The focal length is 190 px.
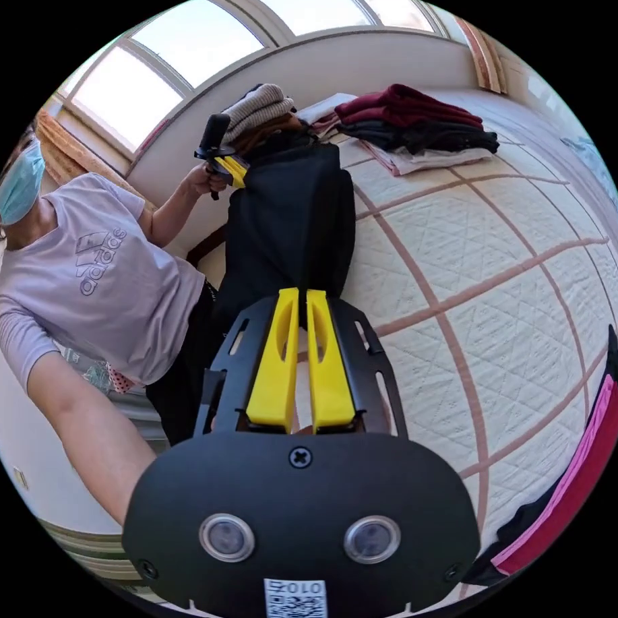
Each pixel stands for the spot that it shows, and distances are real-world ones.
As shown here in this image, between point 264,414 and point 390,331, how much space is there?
0.498 feet

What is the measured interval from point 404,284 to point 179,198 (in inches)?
20.34

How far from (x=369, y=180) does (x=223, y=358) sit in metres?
0.349

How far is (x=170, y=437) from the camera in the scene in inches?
12.43

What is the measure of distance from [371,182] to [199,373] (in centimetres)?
49.9

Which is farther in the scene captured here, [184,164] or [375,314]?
[184,164]

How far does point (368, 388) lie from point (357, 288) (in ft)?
0.501

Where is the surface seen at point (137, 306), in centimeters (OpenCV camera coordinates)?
(-35.9, -0.8, 29.3)

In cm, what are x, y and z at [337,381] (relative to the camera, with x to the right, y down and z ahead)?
(1.2, 2.9, 7.0)

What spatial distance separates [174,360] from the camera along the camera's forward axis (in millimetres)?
376

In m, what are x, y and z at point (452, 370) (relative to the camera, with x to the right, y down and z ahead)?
(0.131, 0.054, 0.136)

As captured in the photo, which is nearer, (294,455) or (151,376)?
(294,455)

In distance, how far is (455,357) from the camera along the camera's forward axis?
0.456 ft

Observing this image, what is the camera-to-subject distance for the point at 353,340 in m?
0.087

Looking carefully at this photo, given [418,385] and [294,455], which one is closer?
[294,455]

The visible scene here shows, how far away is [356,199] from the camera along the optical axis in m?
0.267

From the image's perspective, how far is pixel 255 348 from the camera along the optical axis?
0.081 m

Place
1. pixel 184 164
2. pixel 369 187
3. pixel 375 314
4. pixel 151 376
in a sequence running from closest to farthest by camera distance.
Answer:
pixel 375 314, pixel 369 187, pixel 151 376, pixel 184 164

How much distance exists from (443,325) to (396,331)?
48 millimetres

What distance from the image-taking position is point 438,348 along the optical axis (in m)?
0.149

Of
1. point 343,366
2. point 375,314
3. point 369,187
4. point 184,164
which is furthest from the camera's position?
point 184,164

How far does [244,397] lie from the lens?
0.207 ft

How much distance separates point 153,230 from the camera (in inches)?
15.17
